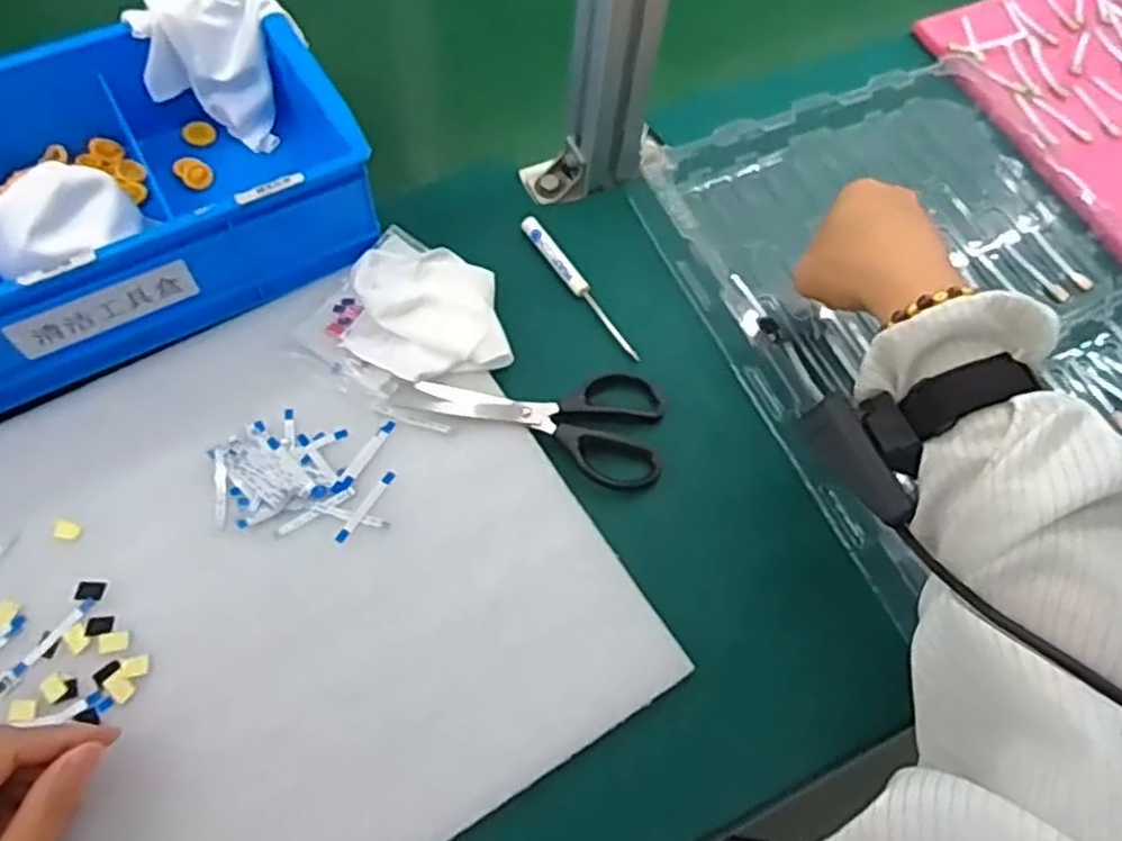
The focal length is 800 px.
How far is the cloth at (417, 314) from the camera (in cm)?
51.0
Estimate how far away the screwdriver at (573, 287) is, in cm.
53.9
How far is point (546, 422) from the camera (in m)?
0.488
